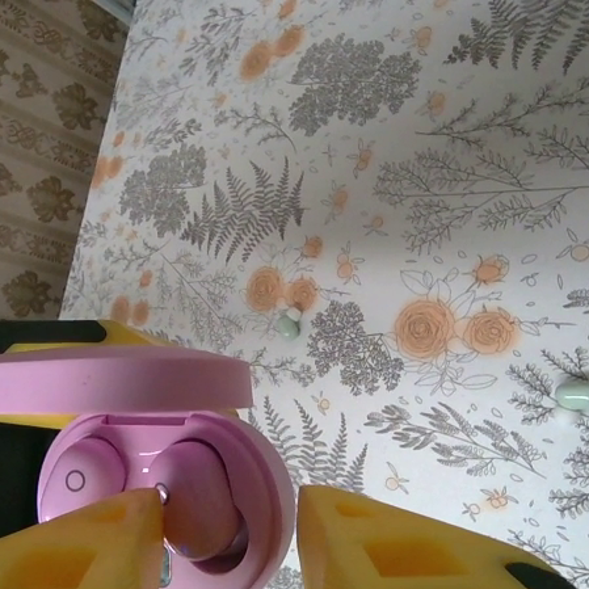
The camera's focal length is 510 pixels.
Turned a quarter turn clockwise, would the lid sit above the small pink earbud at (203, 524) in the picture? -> yes
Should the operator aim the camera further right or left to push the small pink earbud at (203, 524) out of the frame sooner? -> right
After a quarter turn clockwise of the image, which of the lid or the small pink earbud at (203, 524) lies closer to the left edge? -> the small pink earbud
